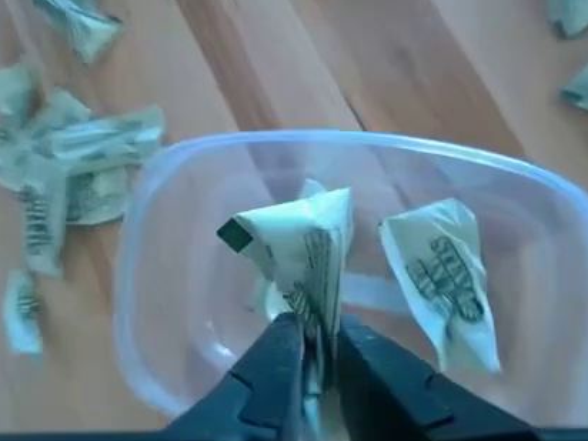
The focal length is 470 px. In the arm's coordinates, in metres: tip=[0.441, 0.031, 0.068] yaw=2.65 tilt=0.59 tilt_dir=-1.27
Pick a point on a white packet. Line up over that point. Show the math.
White packet: at (431, 239)
Spot straight below the gripper: (324, 330)
Offset right in the image ~ 0.017 m
Offset up in the image ~ 0.026 m
Image right, in the arm's axes = (cos(yaw), sin(yaw)) = (cos(2.65), sin(2.65)) = (-0.882, 0.472)
Image up, in the arm's axes = (-sin(yaw), cos(yaw)) = (-0.472, -0.882)
Move = offset right * image right + offset up * image up = 0.017 * (-0.882, 0.472) + 0.026 * (-0.472, -0.882) = (-0.027, -0.015) m
Target = tip + move = (0.441, 0.031) + (-0.027, -0.015) = (0.414, 0.016) m
Distance to move = sqrt((-0.027)**2 + (-0.015)**2) = 0.031 m
Lined up to begin with (within 0.02 m)? 0.031 >= 0.02, so no
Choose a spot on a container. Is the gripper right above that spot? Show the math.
Container: at (190, 324)
Spot straight below the gripper: (324, 330)
Offset right in the image ~ -0.086 m
Offset up in the image ~ -0.010 m
Image right, in the arm's axes = (cos(yaw), sin(yaw)) = (cos(2.65), sin(2.65)) = (-0.882, 0.472)
Image up, in the arm's axes = (-sin(yaw), cos(yaw)) = (-0.472, -0.882)
Move = offset right * image right + offset up * image up = -0.086 * (-0.882, 0.472) + (-0.010) * (-0.472, -0.882) = (0.081, -0.032) m
Target = tip + move = (0.441, 0.031) + (0.081, -0.032) = (0.522, -0.001) m
Distance to move = sqrt(0.081**2 + (-0.032)**2) = 0.087 m
Lined up (within 0.02 m)? 0.087 >= 0.02, so no
